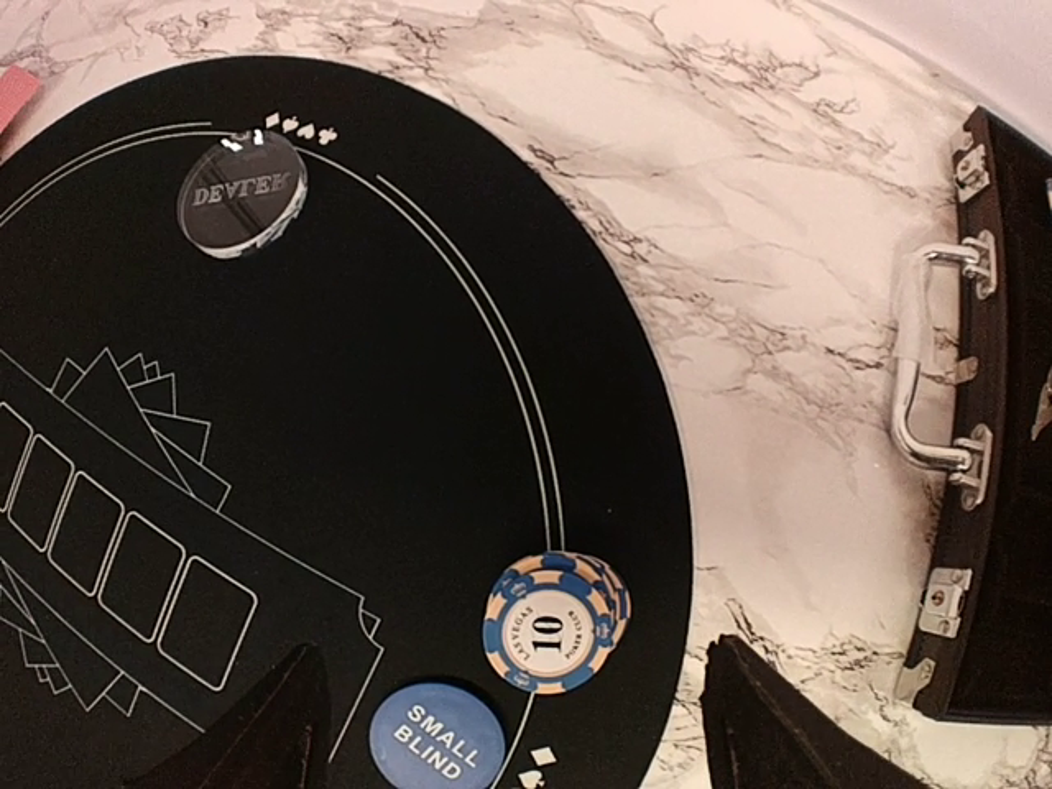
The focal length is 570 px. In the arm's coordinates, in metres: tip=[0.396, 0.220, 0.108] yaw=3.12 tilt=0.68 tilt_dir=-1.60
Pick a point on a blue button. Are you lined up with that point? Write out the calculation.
Blue button: at (436, 738)
Where the gripper would land, going straight down: (514, 615)
Offset right in the picture ≈ -0.027 m
Offset up in the picture ≈ -0.050 m
Picture right, in the arm's axes = (cos(yaw), sin(yaw)) = (cos(3.12), sin(3.12)) = (-1.000, 0.022)
Picture up, in the arm's axes = (-sin(yaw), cos(yaw)) = (-0.022, -1.000)
Move = offset right × picture right + offset up × picture up = -0.027 × (-1.000, 0.022) + (-0.050) × (-0.022, -1.000) = (0.028, 0.049) m
Target = tip + move = (0.396, 0.220) + (0.028, 0.049) = (0.424, 0.269) m
Distance to move = √(0.028² + 0.049²) = 0.056 m
Lined up (within 0.02 m)? 0.056 ≥ 0.02, so no
